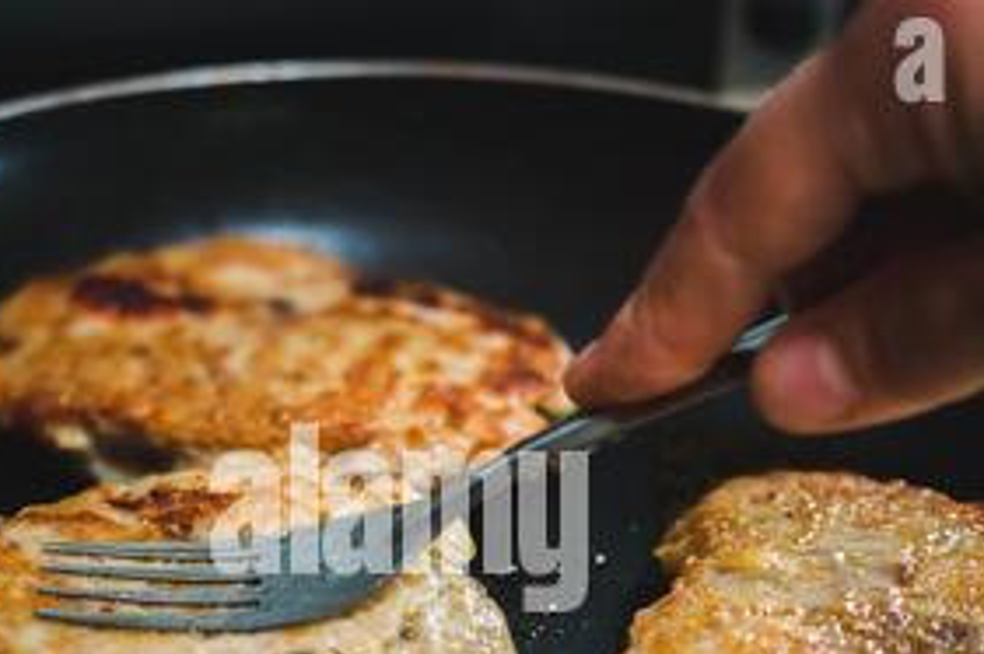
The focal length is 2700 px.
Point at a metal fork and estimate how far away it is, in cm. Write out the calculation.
Pixel: (327, 547)
Endpoints: (40, 617), (782, 323)
Span in pixels = sqrt((782 - 40)**2 + (617 - 323)**2) = 798 px
Physical span ~ 13.2 cm
Distance from the camera = focal length * physical span / span in pixels = 2700 * 13.2 / 798 = 44.7 cm
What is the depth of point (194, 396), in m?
0.51
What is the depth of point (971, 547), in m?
0.46
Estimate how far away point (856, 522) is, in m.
0.47
